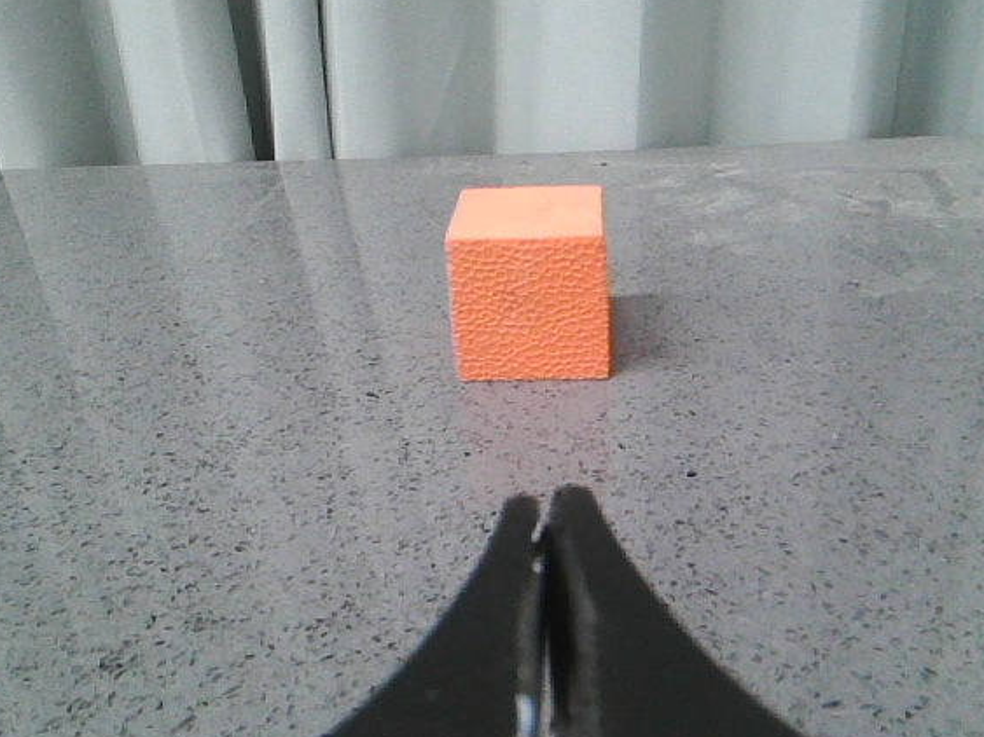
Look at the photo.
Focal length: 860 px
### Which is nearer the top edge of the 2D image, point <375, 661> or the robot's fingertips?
the robot's fingertips

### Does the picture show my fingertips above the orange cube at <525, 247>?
no

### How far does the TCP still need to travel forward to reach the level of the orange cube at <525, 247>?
approx. 0.200 m

